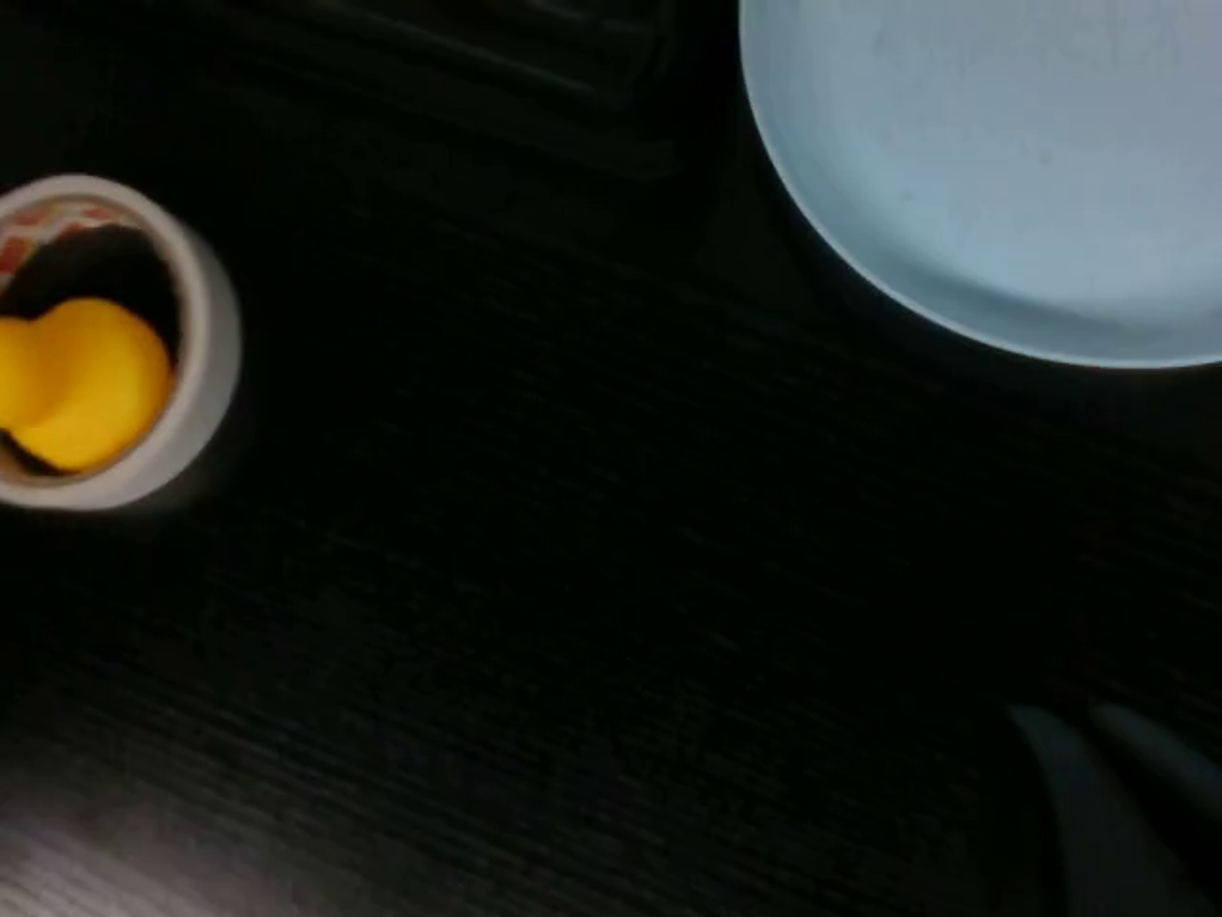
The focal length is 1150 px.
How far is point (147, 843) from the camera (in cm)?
32.7
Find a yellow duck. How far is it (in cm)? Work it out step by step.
Location: (86, 373)
Opposite edges: (85, 298), (85, 469)
Size in the image = 469 - 298 = 171 px
Actual size ≈ 4.9 cm
Depth = focal length * actual size / size in the image = 1150 * 4.9 / 171 = 33.0 cm
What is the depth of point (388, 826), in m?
0.316
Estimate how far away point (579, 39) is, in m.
0.318
